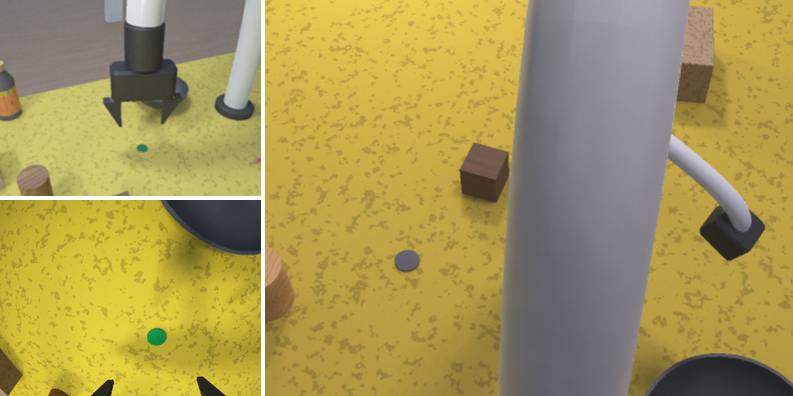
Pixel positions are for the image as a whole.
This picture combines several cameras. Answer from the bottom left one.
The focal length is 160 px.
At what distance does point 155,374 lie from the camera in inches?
7.82

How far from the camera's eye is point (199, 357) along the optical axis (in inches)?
7.29

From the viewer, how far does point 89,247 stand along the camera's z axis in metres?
0.16

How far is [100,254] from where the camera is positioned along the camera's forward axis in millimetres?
159

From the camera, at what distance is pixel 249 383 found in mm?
194

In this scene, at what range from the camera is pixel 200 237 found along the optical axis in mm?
105

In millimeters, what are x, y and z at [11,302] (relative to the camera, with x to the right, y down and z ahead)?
(-167, -1, 184)

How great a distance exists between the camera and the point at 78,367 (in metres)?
0.21

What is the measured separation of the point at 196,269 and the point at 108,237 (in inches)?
3.69

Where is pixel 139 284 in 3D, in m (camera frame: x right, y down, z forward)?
(0.010, -0.014, 0.164)

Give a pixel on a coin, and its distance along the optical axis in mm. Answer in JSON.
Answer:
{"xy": [156, 337], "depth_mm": 178}

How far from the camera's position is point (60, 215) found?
5.85 inches
